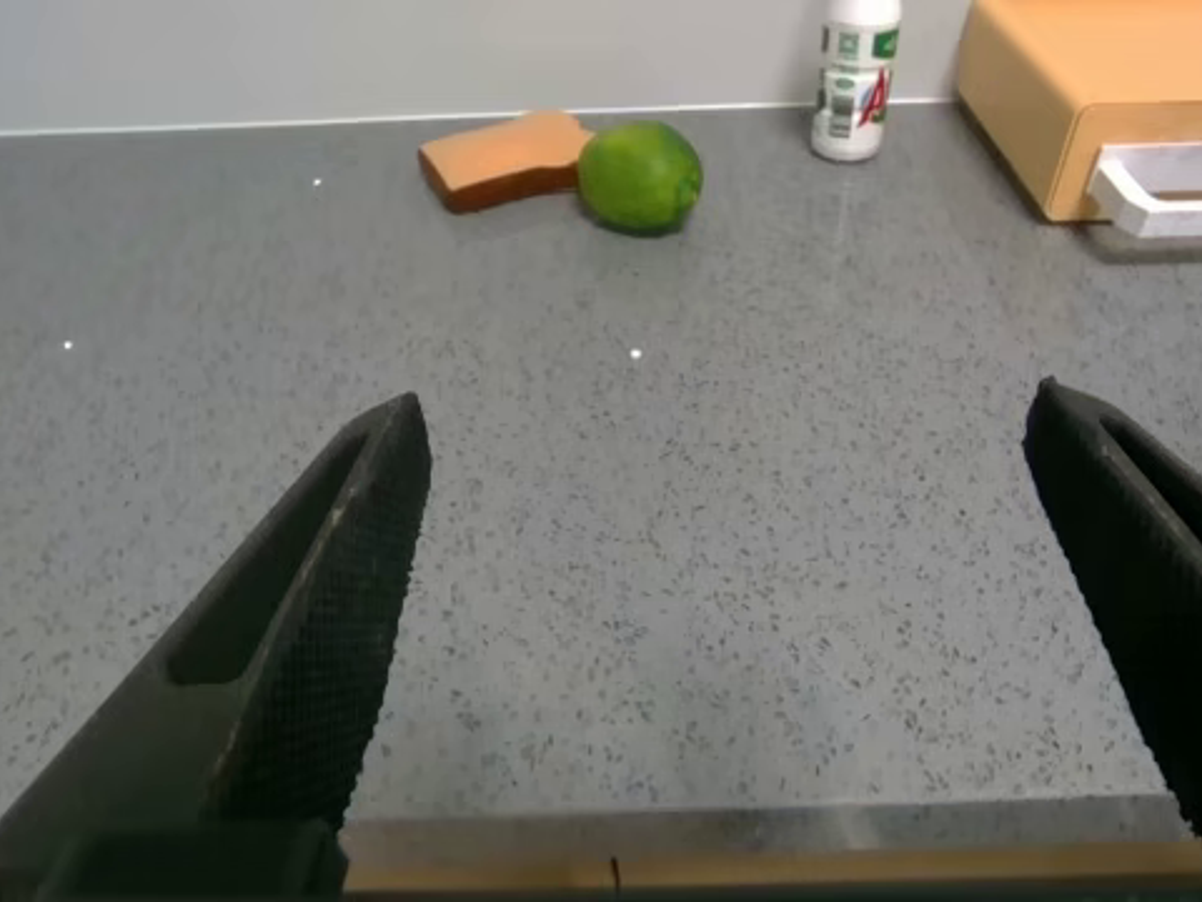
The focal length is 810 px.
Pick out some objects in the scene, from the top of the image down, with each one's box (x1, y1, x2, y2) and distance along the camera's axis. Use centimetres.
white bottle: [811, 0, 902, 163], 51.8 cm
orange sponge: [418, 110, 591, 213], 55.3 cm
green lime: [578, 120, 704, 233], 48.1 cm

